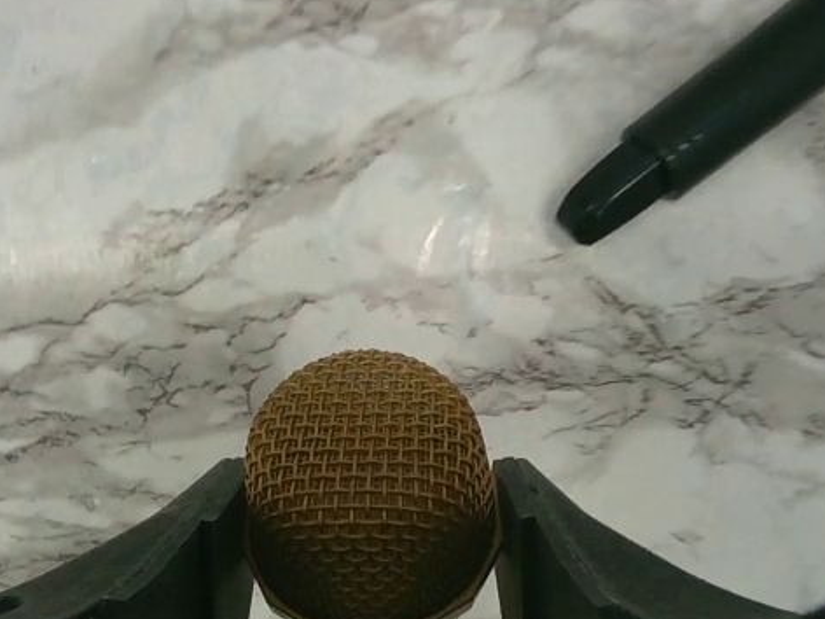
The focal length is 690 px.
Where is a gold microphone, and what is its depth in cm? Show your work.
Location: (373, 528)
Edges: (254, 572), (488, 572)
Size in pixels = 488 - 254 = 234 px
Actual size ~ 4.3 cm
Depth = focal length * actual size / size in pixels = 690 * 4.3 / 234 = 12.7 cm
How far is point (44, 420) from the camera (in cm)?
26.3
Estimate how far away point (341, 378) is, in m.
0.139
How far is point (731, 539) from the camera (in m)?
0.286
